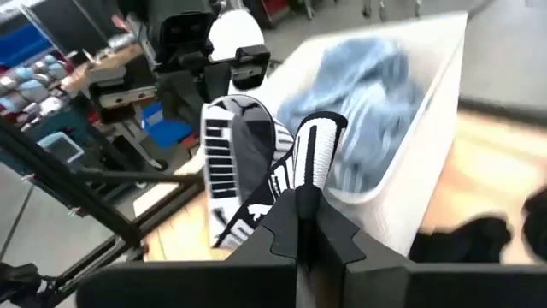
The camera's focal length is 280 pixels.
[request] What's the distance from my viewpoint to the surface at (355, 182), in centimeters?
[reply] 37.2 centimeters, roughly.
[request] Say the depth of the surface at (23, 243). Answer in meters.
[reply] Roughly 2.649 meters.
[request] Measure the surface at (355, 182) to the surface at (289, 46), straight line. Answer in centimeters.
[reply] It's about 350.1 centimeters.
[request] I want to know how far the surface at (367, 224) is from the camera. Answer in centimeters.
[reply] Estimated at 28.1 centimeters.
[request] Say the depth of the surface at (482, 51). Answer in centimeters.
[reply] The depth is 195.0 centimeters.
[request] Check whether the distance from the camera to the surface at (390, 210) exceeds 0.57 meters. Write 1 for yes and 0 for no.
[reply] 0
